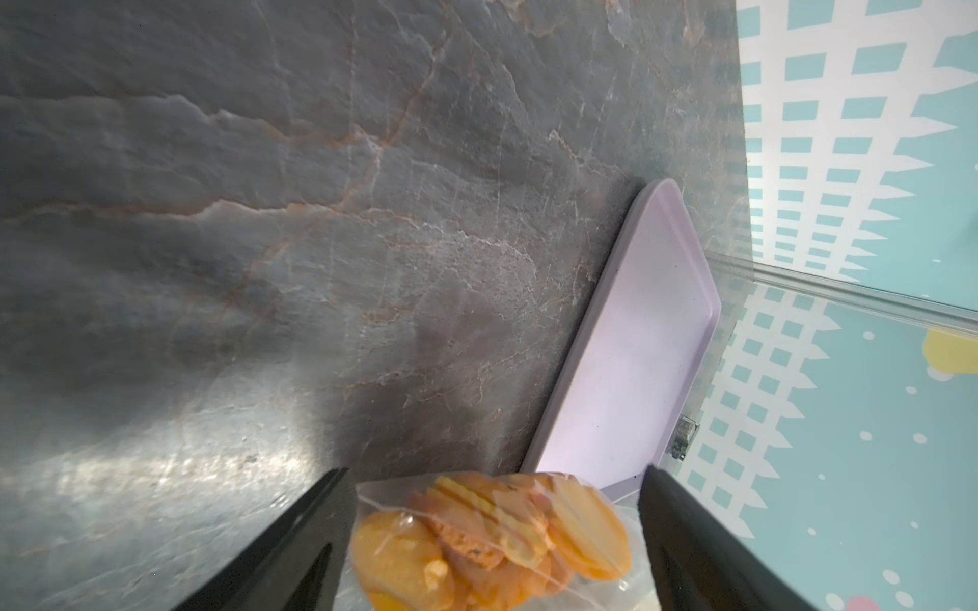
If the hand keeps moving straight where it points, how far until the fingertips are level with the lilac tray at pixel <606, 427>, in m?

Around 0.182 m

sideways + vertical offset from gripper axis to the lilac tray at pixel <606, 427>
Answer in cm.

11.1 cm to the right, 17.0 cm down

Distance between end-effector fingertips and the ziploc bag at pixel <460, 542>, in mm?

Around 57 mm

